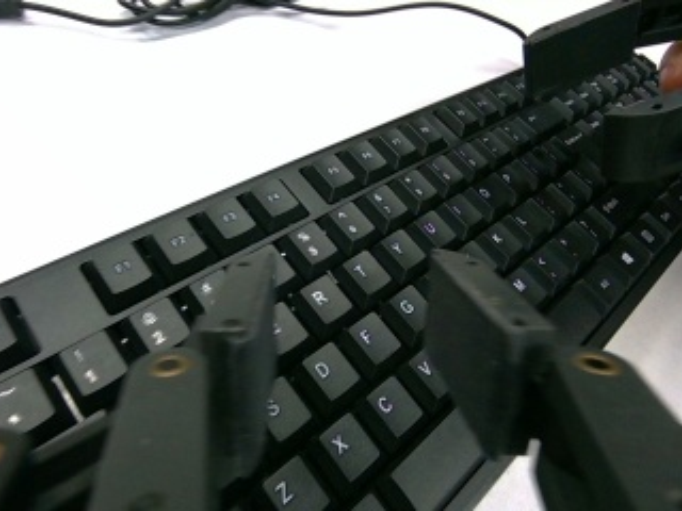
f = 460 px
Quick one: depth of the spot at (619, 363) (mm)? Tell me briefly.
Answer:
The spot at (619, 363) sits 69 millimeters from the camera.
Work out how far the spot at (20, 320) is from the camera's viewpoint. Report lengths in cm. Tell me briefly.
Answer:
Relative to the camera, the spot at (20, 320) sits at a depth of 12.0 centimeters.
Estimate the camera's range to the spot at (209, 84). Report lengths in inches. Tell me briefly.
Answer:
The z-distance from the camera to the spot at (209, 84) is 8.7 inches.
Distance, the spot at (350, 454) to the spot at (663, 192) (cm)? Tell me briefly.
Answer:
A string stretched from the spot at (350, 454) to the spot at (663, 192) would measure 22.6 centimeters.
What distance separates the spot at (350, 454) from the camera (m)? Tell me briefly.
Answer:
In this image, the depth of the spot at (350, 454) is roughly 0.125 meters.
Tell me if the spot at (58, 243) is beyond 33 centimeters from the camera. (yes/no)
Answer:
No.
